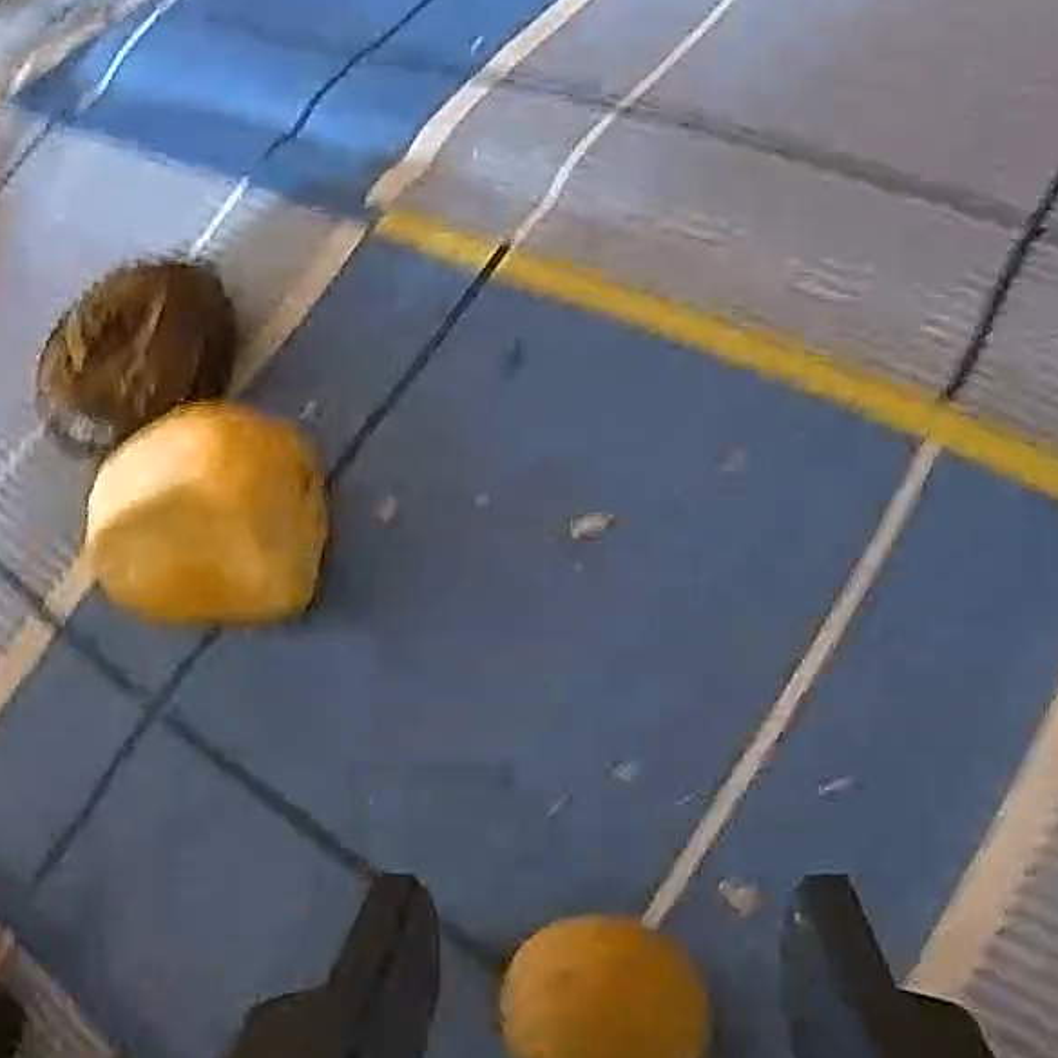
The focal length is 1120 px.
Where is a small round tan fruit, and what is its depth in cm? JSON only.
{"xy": [605, 1009], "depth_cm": 13.0}
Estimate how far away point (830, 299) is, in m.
0.19
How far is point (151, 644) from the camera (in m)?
0.19
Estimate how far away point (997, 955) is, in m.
0.14
